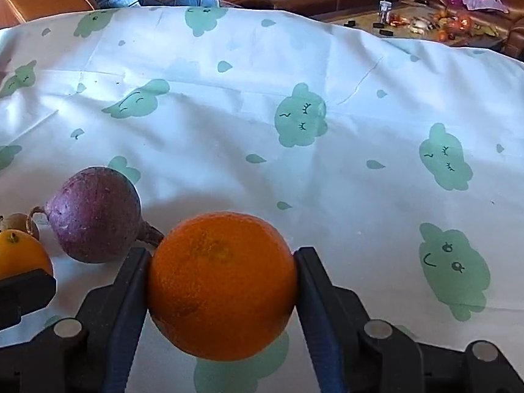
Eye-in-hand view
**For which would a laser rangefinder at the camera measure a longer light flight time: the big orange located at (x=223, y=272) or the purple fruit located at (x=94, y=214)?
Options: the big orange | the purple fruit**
the purple fruit

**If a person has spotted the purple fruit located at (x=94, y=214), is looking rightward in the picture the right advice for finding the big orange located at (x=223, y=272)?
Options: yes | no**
yes

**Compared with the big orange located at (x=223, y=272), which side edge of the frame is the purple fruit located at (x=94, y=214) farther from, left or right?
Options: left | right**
right

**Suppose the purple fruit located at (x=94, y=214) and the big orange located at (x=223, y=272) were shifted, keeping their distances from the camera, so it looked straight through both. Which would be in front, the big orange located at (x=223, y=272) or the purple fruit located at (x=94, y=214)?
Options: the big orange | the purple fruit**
the big orange

